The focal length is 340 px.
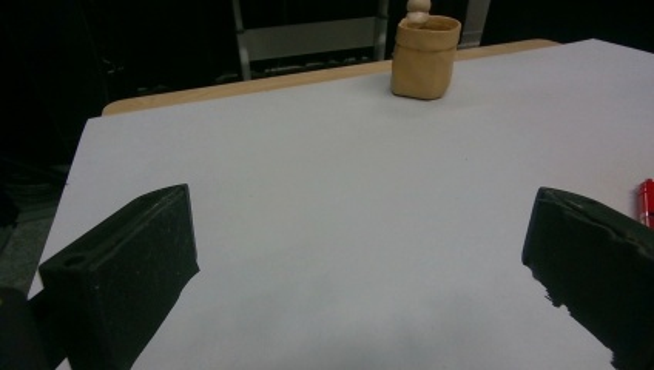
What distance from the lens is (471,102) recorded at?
1.306 feet

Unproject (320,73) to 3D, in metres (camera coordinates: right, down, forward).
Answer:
(-0.011, -0.179, 0.533)

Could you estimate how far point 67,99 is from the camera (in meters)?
1.204

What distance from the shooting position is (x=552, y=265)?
80 millimetres

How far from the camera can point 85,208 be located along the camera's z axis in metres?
0.259

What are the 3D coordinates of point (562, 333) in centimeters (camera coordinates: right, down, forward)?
(12.4, 7.8, 17.5)

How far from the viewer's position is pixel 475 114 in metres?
0.372

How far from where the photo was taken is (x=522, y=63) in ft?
1.644

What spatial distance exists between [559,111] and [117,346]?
0.450 meters

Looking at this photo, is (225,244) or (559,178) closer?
(225,244)

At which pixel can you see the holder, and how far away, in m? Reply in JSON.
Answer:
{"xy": [423, 57], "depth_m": 0.363}

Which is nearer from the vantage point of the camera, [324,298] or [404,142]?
[324,298]

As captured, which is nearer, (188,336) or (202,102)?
(188,336)

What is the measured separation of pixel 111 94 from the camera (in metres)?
1.325

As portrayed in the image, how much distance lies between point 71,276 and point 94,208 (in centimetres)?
24.7

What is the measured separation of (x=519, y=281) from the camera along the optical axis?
0.658 feet

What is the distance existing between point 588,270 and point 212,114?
376 mm

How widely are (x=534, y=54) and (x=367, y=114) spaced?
353 mm
